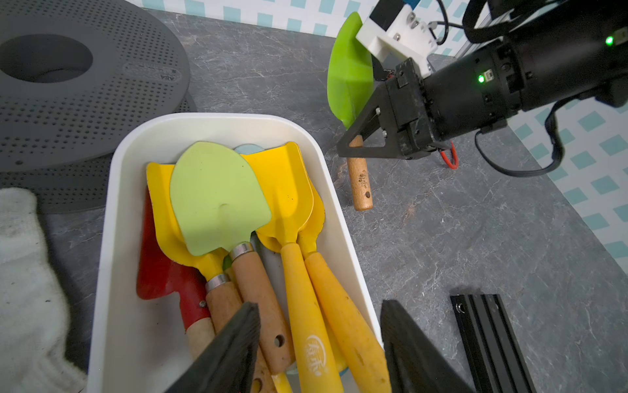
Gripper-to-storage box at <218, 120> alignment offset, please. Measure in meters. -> 0.087 metres left; 0.052 metres up
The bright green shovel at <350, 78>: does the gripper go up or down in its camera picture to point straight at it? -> up
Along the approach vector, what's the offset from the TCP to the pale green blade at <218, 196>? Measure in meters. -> ~0.107 metres
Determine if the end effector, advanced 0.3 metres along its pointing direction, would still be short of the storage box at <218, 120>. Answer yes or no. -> no
